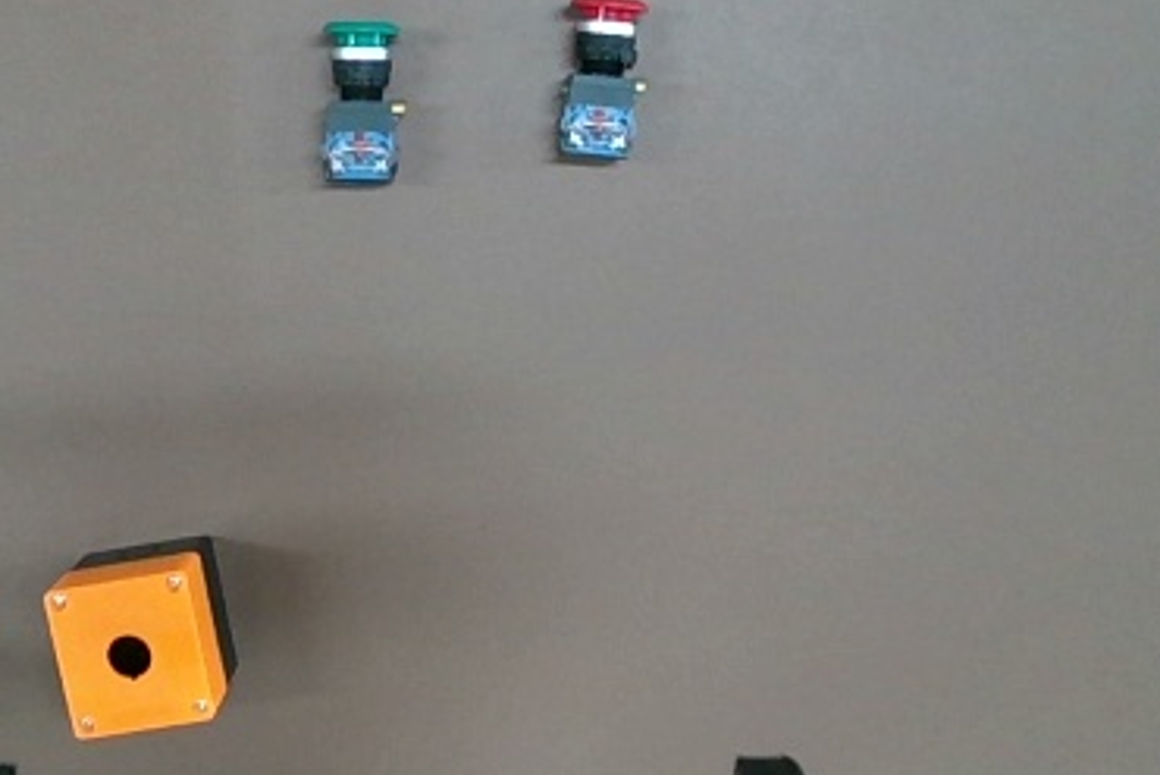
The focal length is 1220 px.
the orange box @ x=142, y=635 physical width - 84 mm.
